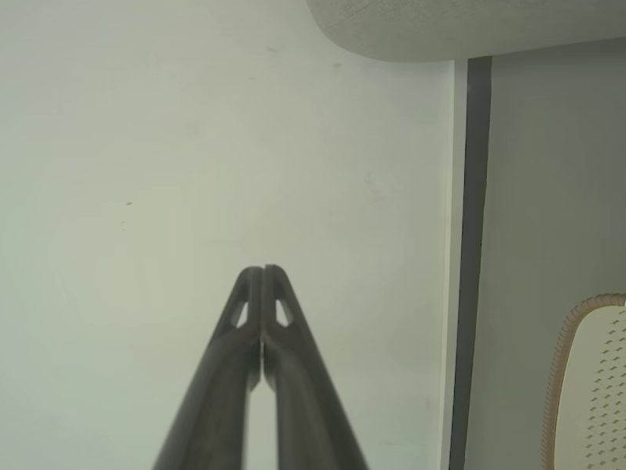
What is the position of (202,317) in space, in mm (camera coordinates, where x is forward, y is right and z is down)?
(609, -184, 136)

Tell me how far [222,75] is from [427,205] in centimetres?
39.5

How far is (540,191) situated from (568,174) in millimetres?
54

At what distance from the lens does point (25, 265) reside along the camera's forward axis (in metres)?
0.501

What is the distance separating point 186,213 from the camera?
0.549m

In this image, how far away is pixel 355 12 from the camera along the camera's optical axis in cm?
32.3

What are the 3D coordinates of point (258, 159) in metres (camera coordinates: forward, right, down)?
(0.556, -0.083, -0.111)

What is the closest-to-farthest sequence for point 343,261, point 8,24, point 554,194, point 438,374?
point 8,24 < point 554,194 < point 343,261 < point 438,374

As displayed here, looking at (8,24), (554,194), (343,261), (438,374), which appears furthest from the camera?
(438,374)

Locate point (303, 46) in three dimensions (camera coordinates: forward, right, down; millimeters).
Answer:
(526, -15, -262)

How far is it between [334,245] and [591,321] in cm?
35.2

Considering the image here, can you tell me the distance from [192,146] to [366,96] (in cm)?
26.8

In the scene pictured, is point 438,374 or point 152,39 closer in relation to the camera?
point 152,39

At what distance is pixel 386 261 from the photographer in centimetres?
68.2

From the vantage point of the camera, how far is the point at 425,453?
873 millimetres

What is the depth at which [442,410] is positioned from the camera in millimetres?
843

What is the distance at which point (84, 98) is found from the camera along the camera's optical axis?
1.517 feet

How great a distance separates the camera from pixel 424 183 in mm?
656

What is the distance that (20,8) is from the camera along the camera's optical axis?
1.350 feet

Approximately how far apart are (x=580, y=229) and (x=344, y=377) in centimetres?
45.2

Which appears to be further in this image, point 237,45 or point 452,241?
point 452,241

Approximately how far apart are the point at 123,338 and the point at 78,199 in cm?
23.3

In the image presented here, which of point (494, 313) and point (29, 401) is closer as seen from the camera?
point (29, 401)
